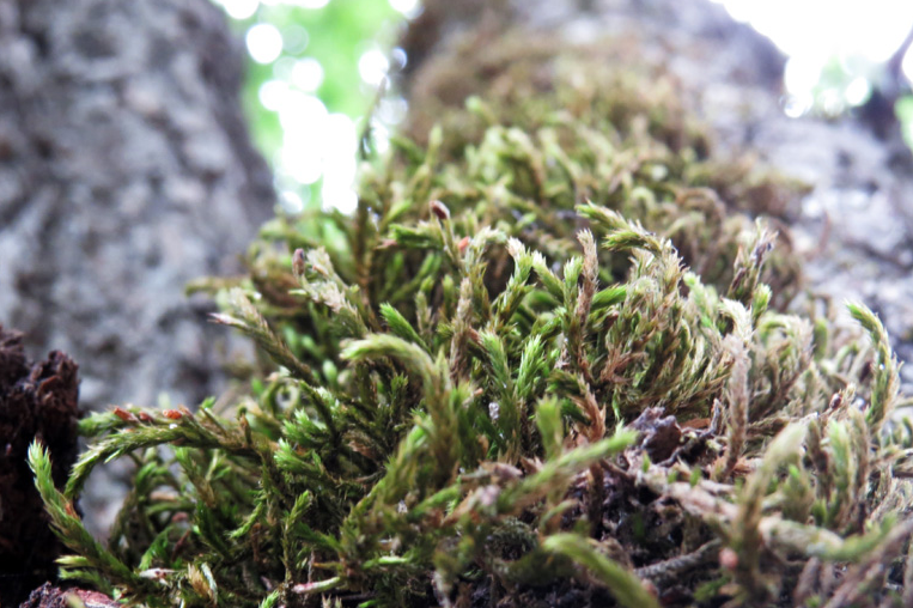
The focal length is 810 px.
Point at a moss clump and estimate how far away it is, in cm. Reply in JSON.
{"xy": [522, 418], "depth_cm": 6.8}
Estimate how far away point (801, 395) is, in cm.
7.4
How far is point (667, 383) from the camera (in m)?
0.07
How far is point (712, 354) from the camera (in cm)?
7.0
